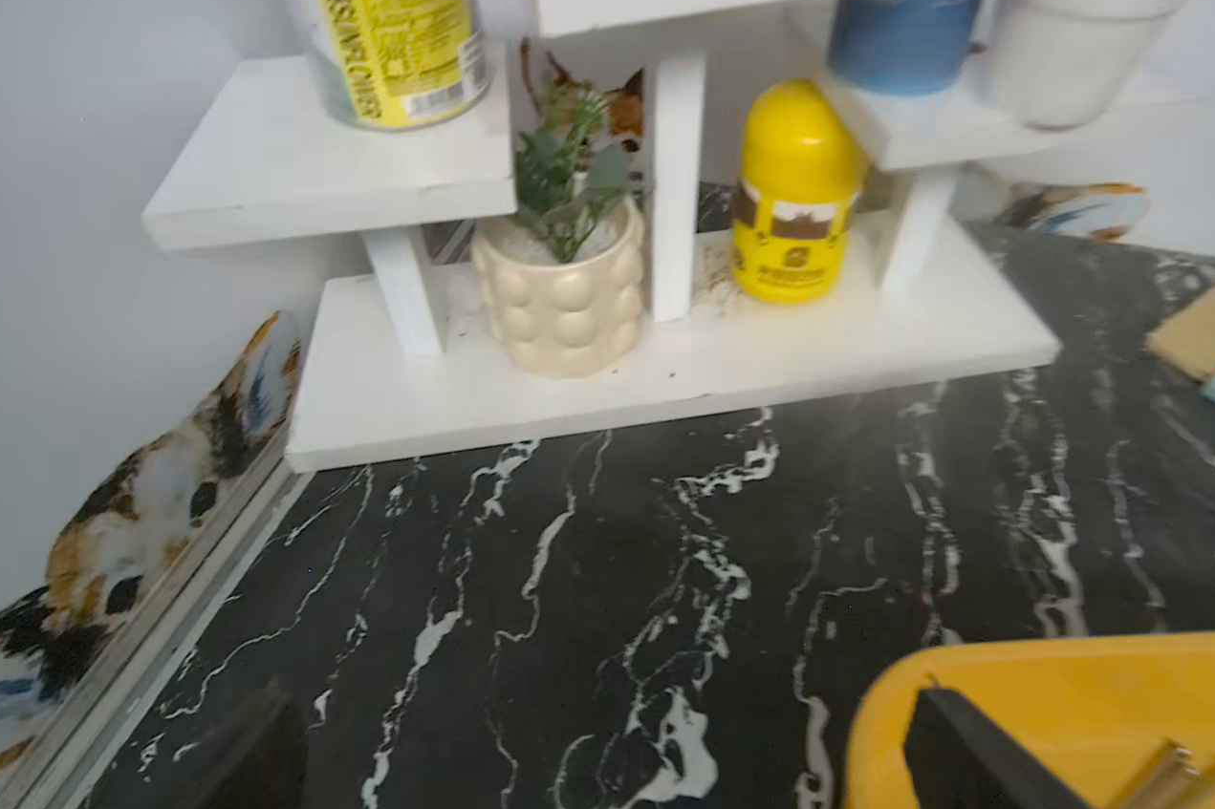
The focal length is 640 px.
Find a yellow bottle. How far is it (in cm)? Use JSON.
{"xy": [805, 162], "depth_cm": 34.7}
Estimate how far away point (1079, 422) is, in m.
0.37
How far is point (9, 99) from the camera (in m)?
0.26
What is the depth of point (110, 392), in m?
0.33
